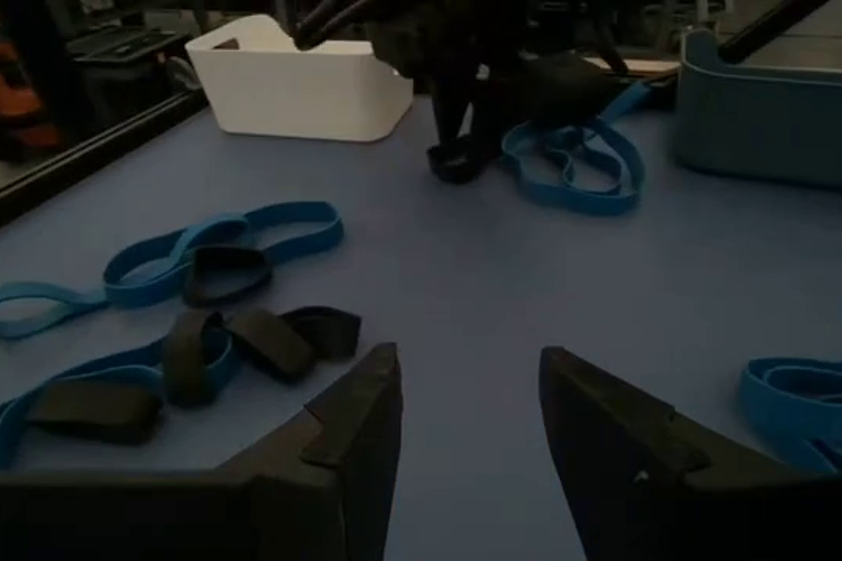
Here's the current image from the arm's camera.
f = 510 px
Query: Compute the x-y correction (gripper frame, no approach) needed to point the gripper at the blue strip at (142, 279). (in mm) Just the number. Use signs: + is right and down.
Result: (-188, 47)
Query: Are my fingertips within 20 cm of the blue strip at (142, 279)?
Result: nope
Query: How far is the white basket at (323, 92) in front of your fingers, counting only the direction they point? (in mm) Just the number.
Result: 372
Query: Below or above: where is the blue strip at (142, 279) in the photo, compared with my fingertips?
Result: above
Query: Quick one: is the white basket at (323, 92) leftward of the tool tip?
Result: yep
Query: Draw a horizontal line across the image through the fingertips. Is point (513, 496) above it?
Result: nope
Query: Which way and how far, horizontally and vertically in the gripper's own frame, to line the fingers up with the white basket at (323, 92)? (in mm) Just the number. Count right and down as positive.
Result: (-104, -64)
